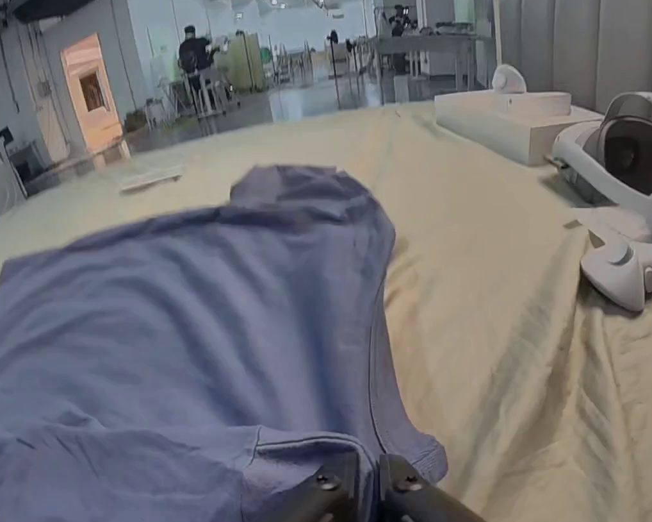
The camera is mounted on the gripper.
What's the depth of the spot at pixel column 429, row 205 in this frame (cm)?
I'd say 40.7 centimetres.
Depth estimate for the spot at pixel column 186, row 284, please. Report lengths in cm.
It's roughly 34.2 centimetres from the lens.
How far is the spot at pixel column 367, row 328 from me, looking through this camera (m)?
0.232 metres from the camera.
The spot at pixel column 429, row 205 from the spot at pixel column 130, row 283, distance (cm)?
About 34.8 centimetres apart.
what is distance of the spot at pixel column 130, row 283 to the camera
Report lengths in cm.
The camera is 37.3 centimetres from the spot at pixel column 130, row 283.
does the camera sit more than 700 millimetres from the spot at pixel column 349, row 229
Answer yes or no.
no
